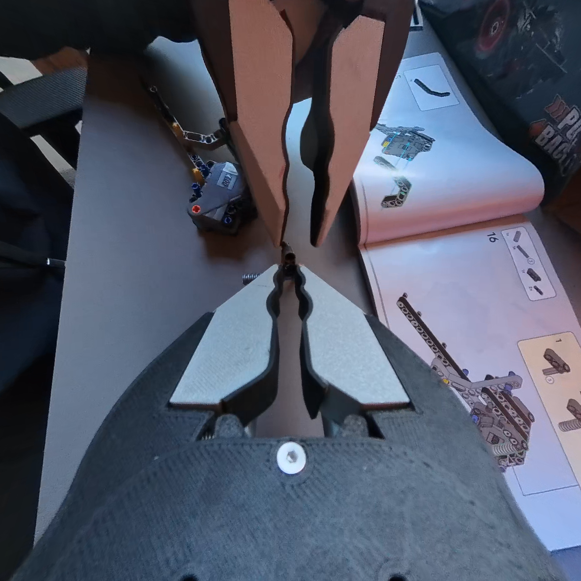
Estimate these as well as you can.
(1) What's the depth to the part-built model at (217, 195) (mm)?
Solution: Somewhere near 176 millimetres.
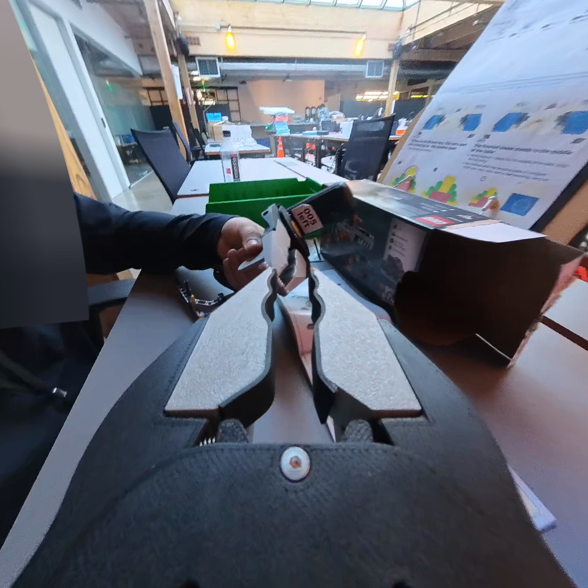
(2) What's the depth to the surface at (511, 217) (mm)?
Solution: Somewhere near 316 millimetres.
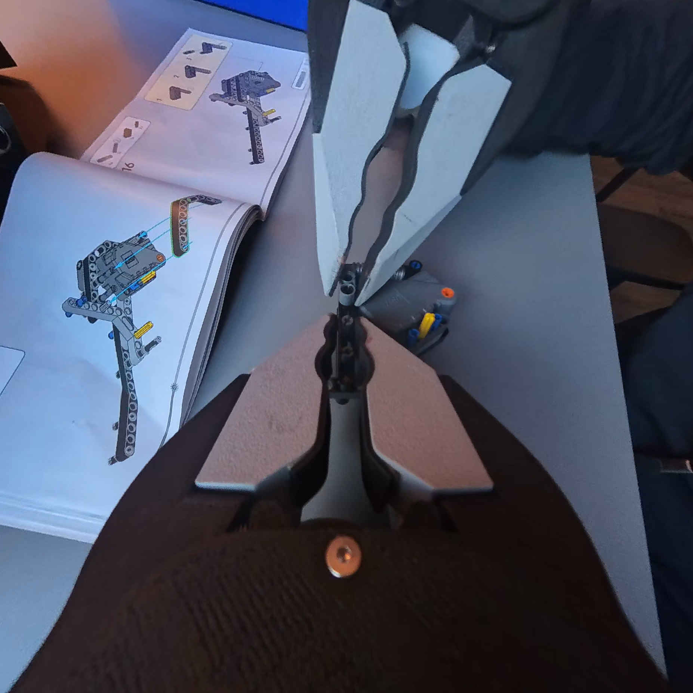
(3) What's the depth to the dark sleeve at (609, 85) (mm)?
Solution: Somewhere near 209 millimetres.
